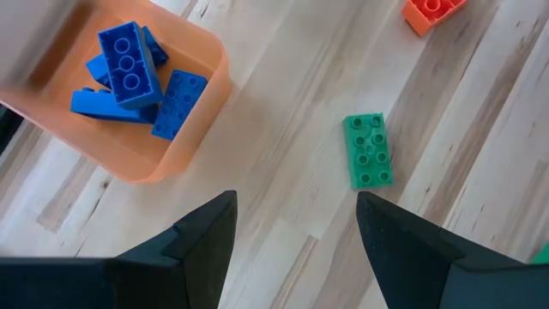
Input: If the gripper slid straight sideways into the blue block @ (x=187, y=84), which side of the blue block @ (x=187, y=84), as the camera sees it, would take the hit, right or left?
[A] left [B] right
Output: B
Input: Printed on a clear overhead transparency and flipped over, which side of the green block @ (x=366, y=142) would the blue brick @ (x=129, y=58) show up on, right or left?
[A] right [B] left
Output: A
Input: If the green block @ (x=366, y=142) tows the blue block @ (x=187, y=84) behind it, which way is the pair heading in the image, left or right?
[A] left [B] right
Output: B
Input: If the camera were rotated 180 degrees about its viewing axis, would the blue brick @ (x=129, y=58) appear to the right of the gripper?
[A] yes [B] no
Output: A
